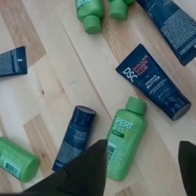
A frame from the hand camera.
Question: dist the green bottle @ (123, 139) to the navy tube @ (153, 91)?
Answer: ~64 mm

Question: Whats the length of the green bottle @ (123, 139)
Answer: ~96 mm

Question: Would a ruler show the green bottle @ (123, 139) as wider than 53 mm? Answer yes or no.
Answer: no

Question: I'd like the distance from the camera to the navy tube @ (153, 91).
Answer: ~250 mm

